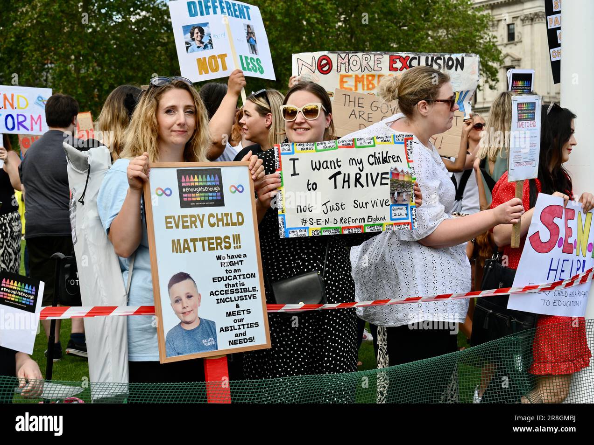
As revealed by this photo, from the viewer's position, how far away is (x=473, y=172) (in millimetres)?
6859

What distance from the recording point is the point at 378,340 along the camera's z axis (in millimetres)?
4145

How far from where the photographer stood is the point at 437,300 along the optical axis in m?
3.70

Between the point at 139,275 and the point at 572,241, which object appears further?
the point at 572,241

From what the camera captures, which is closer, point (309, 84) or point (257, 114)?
point (309, 84)

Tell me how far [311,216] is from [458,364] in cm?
104

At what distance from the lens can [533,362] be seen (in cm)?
385

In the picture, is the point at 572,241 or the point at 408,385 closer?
the point at 408,385

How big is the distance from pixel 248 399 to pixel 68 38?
84.4ft

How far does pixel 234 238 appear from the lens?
10.6 feet

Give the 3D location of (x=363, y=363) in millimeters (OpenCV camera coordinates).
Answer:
(596, 1275, 6587)

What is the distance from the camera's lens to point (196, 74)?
5.25m

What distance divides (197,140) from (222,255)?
0.61 metres

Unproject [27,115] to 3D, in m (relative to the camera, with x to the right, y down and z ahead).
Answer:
(-3.05, -1.21, 8.25)

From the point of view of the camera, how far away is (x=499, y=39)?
207 ft

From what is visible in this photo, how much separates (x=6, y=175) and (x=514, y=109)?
5.03 meters

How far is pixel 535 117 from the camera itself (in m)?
3.91

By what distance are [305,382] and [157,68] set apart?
25.7 m

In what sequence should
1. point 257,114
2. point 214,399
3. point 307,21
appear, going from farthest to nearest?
point 307,21, point 257,114, point 214,399

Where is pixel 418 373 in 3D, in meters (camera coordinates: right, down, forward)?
(0.57, 0.70, 3.40)

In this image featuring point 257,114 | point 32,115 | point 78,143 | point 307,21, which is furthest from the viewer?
point 307,21

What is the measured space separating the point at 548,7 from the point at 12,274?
450 cm
